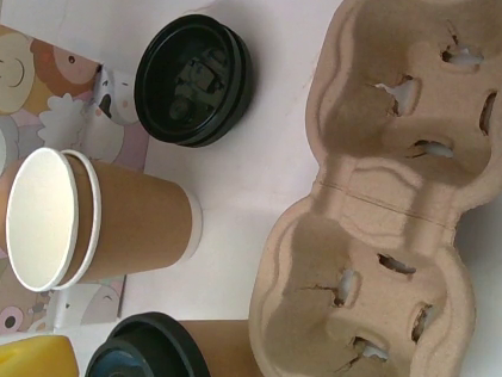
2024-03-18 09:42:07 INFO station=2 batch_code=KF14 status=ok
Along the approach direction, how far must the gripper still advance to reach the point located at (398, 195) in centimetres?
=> 10.9
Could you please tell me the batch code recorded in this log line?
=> The batch code is KF14.
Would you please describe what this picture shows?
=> A brown moulded cup carrier, brown paper cups and dark lids are on a white surface, with a cartoon animal pattern and something yellow at the left.
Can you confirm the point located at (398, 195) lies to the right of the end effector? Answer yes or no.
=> Yes.
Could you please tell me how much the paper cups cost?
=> Sorry, the photo can't show that.
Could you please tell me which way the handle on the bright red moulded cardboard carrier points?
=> The carrier is actually brown, and no handle is visible.
